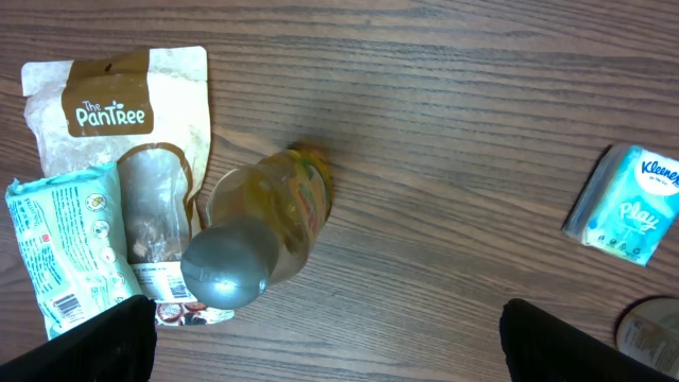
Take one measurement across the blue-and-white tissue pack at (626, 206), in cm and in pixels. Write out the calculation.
True size ≈ 7.4 cm
Endpoints: (602, 252), (655, 153)
Size in the image = √((655 - 602)² + (252 - 153)²) = 112 px
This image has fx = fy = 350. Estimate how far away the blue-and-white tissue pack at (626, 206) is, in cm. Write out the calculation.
Depth = focal length · true size / size in the image = 350 · 7.4 / 112 = 23.1 cm
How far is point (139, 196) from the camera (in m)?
0.271
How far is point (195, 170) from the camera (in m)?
0.272
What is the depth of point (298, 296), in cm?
29.7
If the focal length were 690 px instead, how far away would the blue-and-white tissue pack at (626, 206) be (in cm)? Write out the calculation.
Depth = focal length · true size / size in the image = 690 · 7.4 / 112 = 45.6 cm
